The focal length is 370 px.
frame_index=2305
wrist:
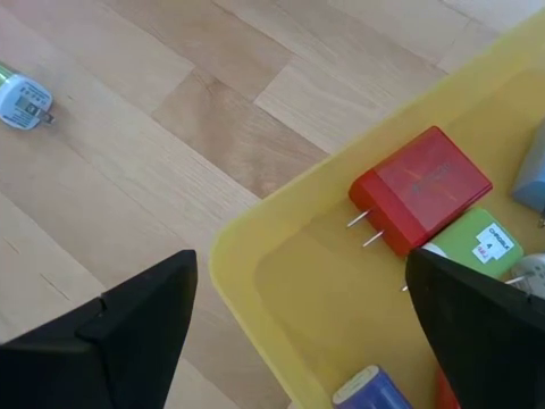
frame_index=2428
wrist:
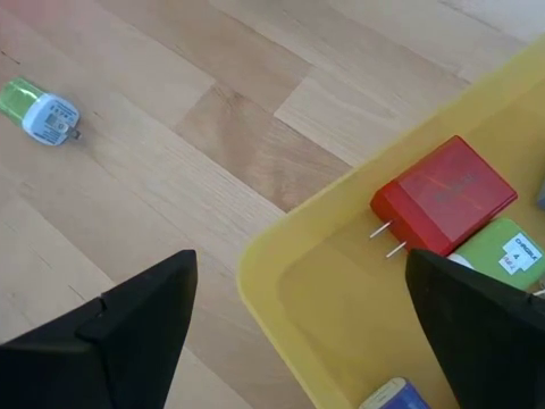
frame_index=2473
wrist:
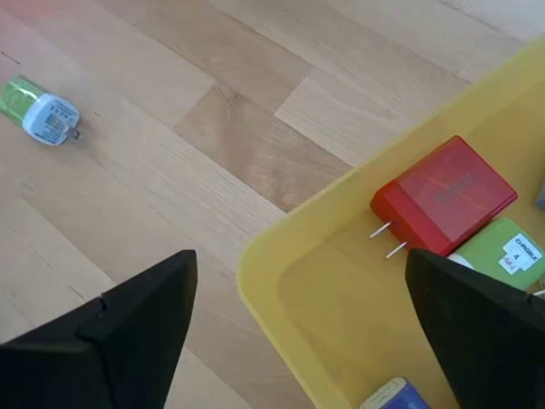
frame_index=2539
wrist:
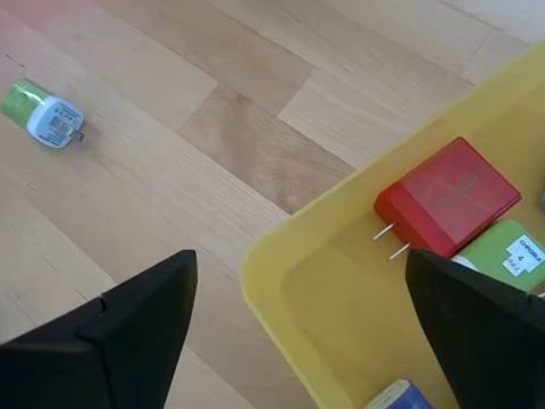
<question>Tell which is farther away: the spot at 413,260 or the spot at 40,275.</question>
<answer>The spot at 40,275</answer>
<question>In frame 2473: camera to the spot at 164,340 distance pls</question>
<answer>About 0.082 m</answer>
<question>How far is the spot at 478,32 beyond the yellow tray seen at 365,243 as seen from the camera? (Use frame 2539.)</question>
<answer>About 0.038 m</answer>
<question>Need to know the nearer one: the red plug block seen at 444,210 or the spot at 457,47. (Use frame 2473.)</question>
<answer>The red plug block seen at 444,210</answer>
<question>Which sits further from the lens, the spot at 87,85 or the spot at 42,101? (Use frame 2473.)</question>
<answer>The spot at 87,85</answer>
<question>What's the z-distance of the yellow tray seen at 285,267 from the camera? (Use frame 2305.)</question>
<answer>About 0.205 m</answer>
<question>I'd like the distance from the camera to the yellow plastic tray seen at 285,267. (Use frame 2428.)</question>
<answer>About 0.208 m</answer>
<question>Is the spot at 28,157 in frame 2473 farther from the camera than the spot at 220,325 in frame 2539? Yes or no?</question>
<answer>Yes</answer>
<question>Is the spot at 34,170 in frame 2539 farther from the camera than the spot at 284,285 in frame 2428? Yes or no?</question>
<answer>Yes</answer>
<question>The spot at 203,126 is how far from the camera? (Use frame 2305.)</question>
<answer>About 0.232 m</answer>
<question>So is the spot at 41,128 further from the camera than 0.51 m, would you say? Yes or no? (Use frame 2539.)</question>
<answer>No</answer>
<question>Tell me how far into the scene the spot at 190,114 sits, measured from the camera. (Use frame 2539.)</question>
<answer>About 0.246 m</answer>
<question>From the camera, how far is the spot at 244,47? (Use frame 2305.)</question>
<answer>About 0.248 m</answer>
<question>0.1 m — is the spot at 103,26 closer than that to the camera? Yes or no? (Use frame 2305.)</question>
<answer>No</answer>
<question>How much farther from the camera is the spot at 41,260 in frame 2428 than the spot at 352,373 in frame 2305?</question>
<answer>0.033 m</answer>
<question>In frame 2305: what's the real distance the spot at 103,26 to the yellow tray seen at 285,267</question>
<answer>About 0.211 m</answer>
